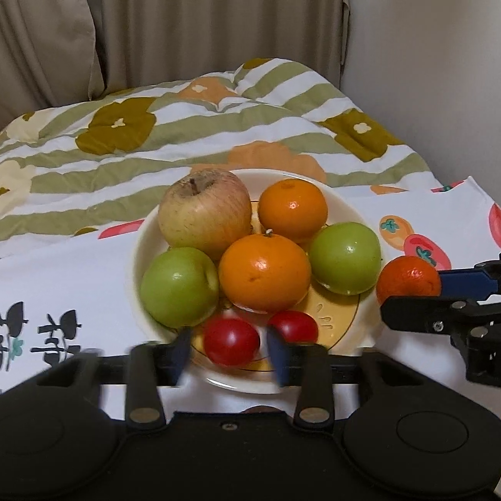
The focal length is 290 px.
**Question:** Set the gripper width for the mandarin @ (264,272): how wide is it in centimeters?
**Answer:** 5.9

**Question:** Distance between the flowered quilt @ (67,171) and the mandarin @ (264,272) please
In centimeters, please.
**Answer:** 68.4

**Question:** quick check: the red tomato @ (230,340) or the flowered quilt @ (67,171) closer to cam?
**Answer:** red tomato

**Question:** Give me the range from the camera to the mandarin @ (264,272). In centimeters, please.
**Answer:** 17.1

